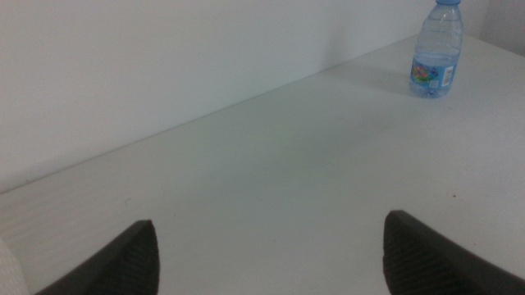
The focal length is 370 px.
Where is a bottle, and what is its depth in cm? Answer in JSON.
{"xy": [434, 53], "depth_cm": 54.9}
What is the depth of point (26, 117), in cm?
49.5
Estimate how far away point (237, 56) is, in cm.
59.7
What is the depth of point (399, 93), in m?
0.622
